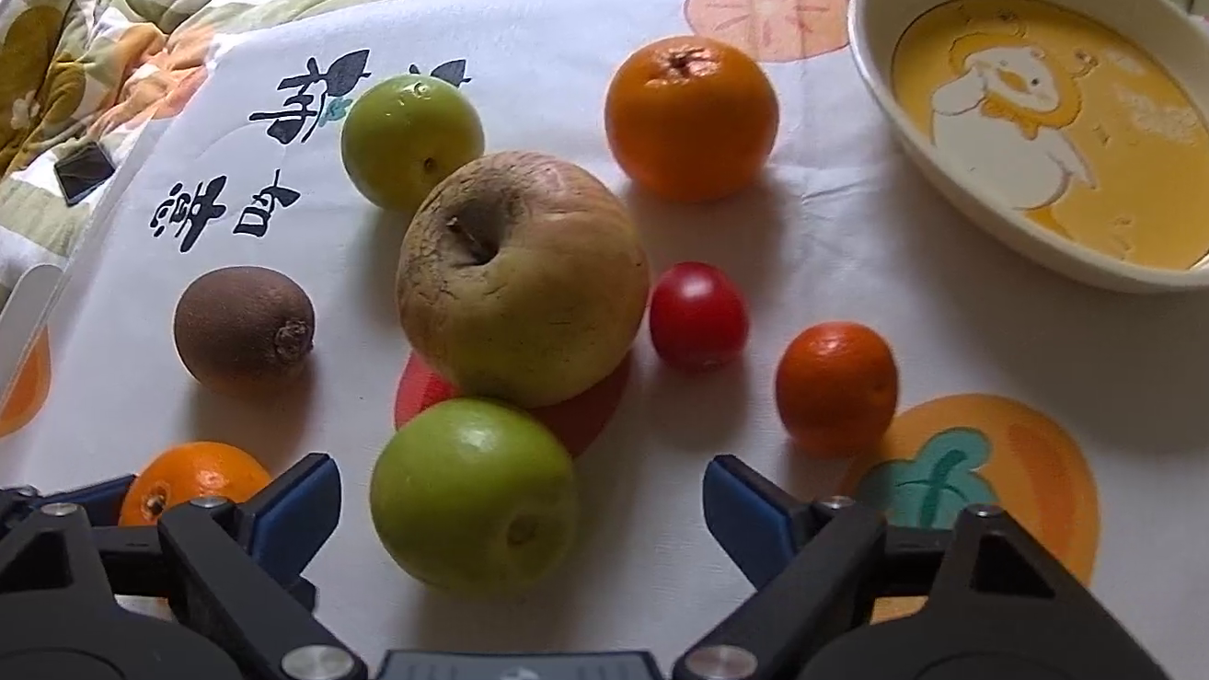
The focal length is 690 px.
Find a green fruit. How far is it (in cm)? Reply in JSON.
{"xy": [474, 507], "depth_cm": 15.6}
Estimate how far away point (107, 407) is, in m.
0.27
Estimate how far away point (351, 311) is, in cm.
25.8
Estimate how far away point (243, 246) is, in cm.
29.7
